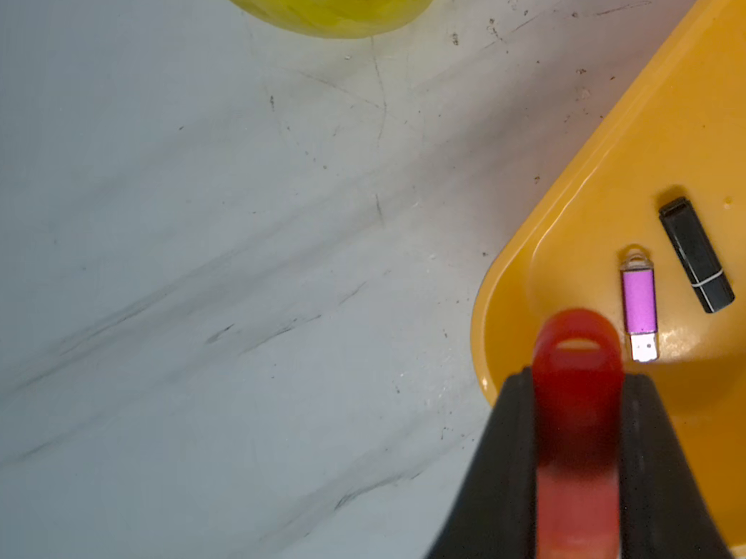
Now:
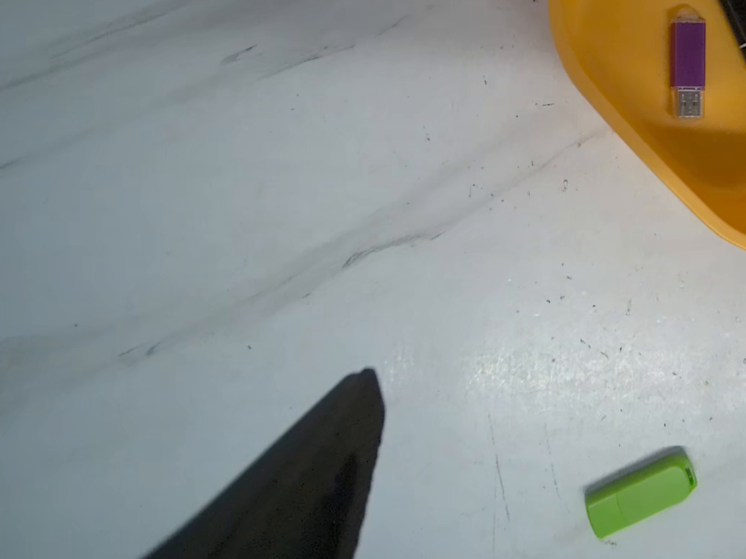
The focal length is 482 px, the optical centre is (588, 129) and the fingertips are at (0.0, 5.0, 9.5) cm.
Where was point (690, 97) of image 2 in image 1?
[644, 341]
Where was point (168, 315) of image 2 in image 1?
out of view
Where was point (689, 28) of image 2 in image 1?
[639, 275]
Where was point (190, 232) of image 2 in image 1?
[199, 491]
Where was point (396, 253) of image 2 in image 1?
[382, 493]
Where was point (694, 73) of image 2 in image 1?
[646, 318]
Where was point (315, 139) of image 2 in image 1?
[296, 402]
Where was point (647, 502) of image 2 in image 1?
out of view
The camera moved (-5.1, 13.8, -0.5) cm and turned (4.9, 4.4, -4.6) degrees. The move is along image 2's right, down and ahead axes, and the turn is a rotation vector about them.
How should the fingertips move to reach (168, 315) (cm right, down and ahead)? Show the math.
In image 1: out of view, so can't triangulate
Depth by eye ≈ 23.0 cm
Right of the camera ≈ -20.1 cm
Down from the camera ≈ 8.3 cm
Offset = (right, down, depth) − fingertips = (-20.1, 8.3, 23.0) − (0.0, 5.0, 9.5) = (-20.1, 3.3, 13.5) cm
Between the fingers? no
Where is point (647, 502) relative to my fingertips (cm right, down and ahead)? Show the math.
In image 1: out of view, so can't triangulate
Depth by eye ≈ 24.7 cm
Right of the camera ≈ 3.0 cm
Down from the camera ≈ 17.9 cm
Offset = (right, down, depth) − fingertips = (3.0, 17.9, 24.7) − (0.0, 5.0, 9.5) = (3.0, 12.9, 15.2) cm
Between the fingers? no
